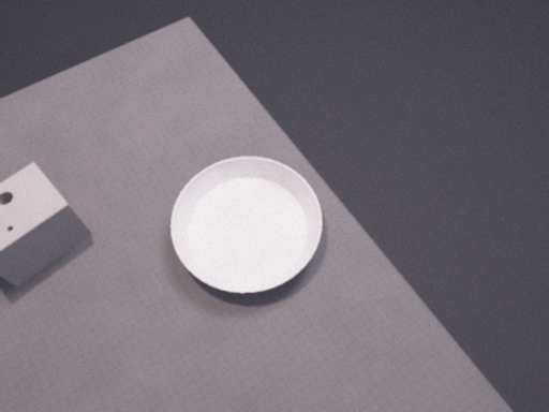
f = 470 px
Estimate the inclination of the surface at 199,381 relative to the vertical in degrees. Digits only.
90
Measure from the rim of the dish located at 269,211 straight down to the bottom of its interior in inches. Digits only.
0.8
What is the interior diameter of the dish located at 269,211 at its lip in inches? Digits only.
5.8
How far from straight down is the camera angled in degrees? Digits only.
28
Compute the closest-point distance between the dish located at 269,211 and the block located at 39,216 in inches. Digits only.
3.4
